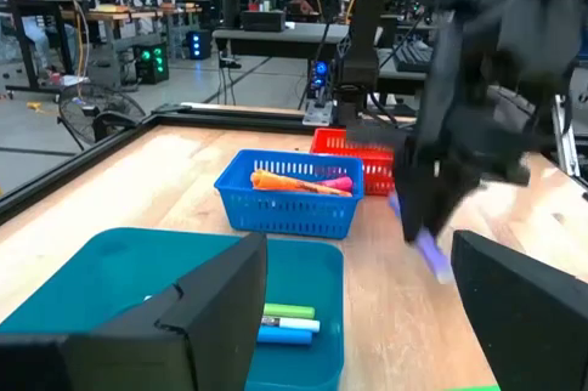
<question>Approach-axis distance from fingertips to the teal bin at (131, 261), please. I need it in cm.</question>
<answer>16.5 centimeters.</answer>
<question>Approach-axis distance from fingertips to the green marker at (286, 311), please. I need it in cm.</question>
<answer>14.1 centimeters.</answer>
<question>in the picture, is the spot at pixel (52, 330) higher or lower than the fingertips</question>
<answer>Lower.</answer>
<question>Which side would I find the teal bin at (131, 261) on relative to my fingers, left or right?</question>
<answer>Left.</answer>
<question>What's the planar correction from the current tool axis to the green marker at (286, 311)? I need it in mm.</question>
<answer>Left: 36 millimeters; down: 137 millimeters.</answer>
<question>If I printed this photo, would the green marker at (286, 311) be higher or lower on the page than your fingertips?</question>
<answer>Lower.</answer>
